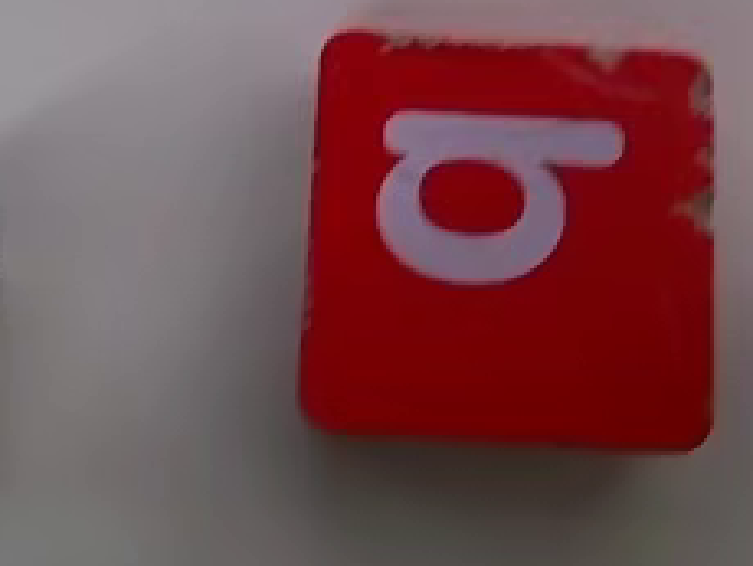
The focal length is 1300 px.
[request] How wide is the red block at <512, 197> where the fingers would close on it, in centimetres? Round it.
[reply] 3 centimetres or so.
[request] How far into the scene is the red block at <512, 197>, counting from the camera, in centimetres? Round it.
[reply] Its depth is about 9 centimetres.
